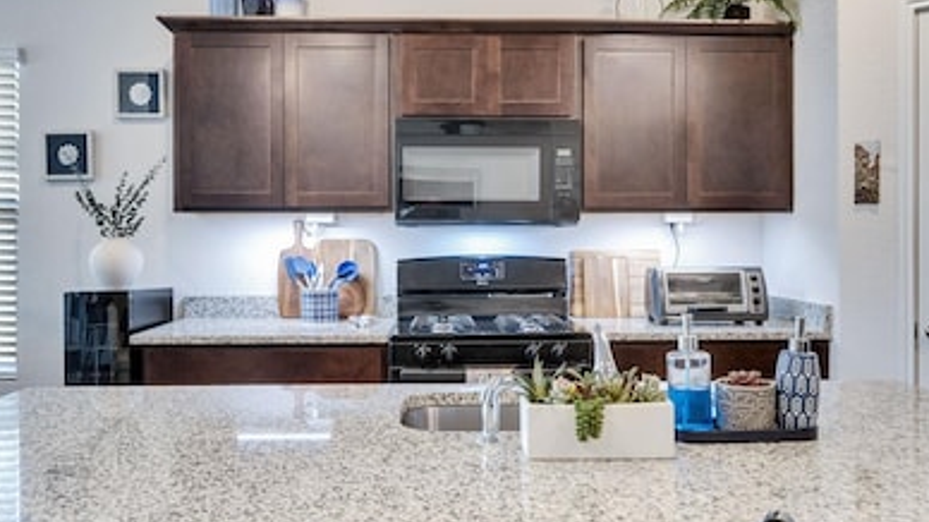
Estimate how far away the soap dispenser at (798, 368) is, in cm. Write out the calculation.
Edge pixels: (798, 318), (798, 431)
True size ≈ 21.1 cm
Size in the image = 431 − 318 = 113 px
Focal length ≈ 750 px
Distance from the camera = focal length × true size / size in the image = 750 × 21.1 / 113 = 140.0 cm
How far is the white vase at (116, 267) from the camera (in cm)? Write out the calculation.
Edge pixels: (88, 263), (144, 263)
True size ≈ 23.6 cm
Size in the image = 144 − 88 = 56 px
Distance from the camera = focal length × true size / size in the image = 750 × 23.6 / 56 = 316.1 cm
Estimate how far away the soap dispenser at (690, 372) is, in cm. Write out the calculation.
Edge pixels: (685, 312), (692, 432)
True size ≈ 22.8 cm
Size in the image = √((692 − 685)² + (432 − 312)²) = 120 px
Distance from the camera = focal length × true size / size in the image = 750 × 22.8 / 120 = 142.5 cm
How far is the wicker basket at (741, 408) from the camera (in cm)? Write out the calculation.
Edge pixels: (714, 405), (776, 405)
True size ≈ 11.5 cm
Size in the image = 776 − 714 = 62 px
Distance from the camera = focal length × true size / size in the image = 750 × 11.5 / 62 = 139.1 cm
